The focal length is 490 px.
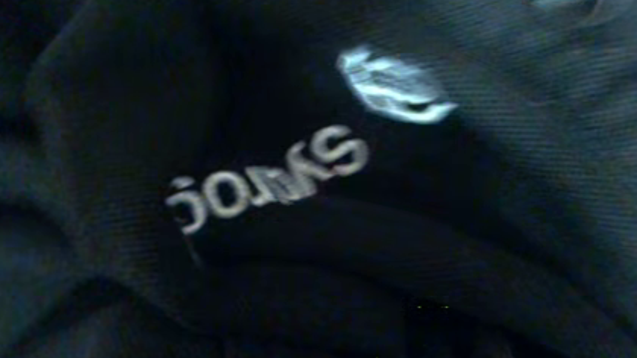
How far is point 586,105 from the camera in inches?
3.30

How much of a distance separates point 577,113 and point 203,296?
0.07 m

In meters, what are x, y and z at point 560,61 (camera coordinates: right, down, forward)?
(0.043, -0.021, 0.084)

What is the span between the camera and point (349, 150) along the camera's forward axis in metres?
0.09

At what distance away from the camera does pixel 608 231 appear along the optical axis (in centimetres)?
8.4

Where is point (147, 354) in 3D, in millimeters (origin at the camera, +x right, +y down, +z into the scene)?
(-27, 28, 80)

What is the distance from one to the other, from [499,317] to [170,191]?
0.211ft

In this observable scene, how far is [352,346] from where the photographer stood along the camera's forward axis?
85mm

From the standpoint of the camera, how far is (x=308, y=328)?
8.5 cm

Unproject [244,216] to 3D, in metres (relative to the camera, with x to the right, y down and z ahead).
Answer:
(-0.013, 0.007, 0.092)

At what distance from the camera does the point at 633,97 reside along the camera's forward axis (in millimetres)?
82

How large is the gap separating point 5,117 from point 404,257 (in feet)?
0.33

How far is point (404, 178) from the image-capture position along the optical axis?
0.09m

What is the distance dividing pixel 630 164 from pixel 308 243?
59 millimetres

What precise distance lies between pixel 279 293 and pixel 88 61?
59mm

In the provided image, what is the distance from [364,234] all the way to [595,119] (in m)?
0.05

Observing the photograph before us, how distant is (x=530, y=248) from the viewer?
8.9 cm

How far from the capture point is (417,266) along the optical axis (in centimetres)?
8.7
